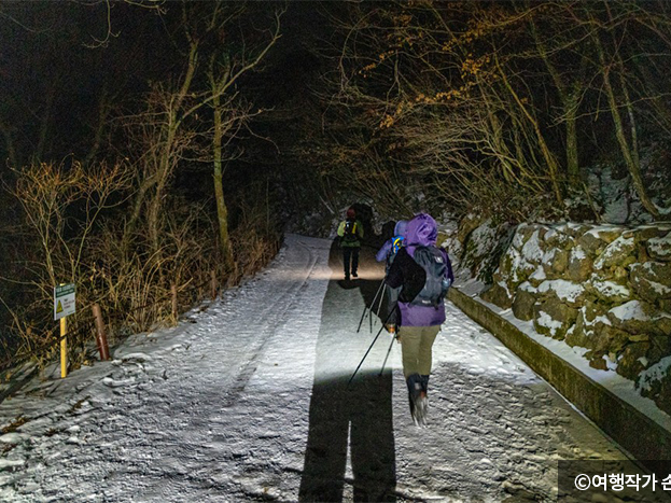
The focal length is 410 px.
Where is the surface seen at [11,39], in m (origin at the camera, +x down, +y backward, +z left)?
(-8.43, -16.63, 12.86)

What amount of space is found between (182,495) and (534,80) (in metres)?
13.5

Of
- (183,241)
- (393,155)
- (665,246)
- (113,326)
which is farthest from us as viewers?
(393,155)

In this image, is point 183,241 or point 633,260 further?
point 183,241

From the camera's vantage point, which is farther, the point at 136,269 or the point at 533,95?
the point at 533,95

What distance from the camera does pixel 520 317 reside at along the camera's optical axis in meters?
7.00

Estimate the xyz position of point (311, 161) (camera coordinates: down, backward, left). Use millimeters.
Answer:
(-6246, -28070, 1608)

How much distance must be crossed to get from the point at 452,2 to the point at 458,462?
9.67 metres

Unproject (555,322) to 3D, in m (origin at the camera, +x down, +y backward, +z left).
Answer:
(1.09, -6.07, -3.36)

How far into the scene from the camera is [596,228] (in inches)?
238

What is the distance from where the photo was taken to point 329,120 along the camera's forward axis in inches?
987

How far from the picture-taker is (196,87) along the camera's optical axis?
54.2 feet

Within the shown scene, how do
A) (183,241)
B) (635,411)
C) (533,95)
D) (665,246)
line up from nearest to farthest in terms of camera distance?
(635,411) < (665,246) < (183,241) < (533,95)

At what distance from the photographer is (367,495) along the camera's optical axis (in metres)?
3.41

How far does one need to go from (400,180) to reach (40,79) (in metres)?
18.7

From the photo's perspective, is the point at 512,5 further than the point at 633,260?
Yes

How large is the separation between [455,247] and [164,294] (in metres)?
9.58

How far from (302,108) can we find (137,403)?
868 inches

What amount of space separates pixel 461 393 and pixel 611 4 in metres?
7.34

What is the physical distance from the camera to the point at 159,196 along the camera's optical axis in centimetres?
1125

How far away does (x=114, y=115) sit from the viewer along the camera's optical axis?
66.1 feet

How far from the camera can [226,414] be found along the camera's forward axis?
15.9 feet

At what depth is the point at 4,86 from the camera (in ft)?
58.7
